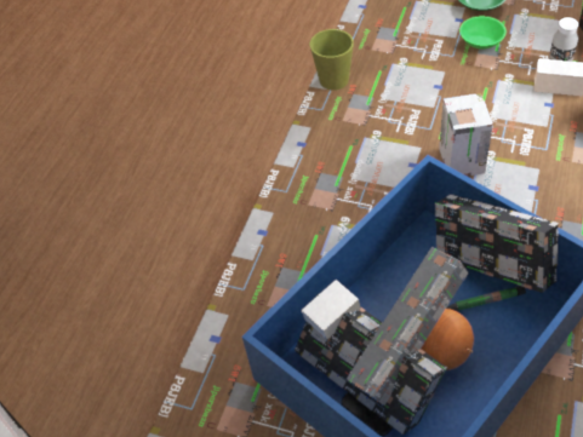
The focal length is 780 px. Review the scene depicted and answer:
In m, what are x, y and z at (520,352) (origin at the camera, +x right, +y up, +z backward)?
(0.320, -0.187, -1.087)

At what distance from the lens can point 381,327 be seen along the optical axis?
100.9 centimetres

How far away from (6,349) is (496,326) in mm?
1343

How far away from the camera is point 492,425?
0.973 m

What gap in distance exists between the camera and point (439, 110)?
54.91 inches

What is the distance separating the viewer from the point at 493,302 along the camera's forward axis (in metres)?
1.140

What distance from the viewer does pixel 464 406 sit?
3.435ft

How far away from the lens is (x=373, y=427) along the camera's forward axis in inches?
40.63

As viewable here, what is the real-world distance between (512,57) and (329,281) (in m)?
0.644

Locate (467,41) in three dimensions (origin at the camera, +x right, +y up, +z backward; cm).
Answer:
(33.4, 33.5, -146.8)

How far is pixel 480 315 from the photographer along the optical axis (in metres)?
1.129

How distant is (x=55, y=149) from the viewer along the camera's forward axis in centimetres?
241.3

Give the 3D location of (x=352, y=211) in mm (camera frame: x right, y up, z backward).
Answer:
(99, 12, -1272)

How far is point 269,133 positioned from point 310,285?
1.355 m

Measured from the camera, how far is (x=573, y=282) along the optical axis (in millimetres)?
1109
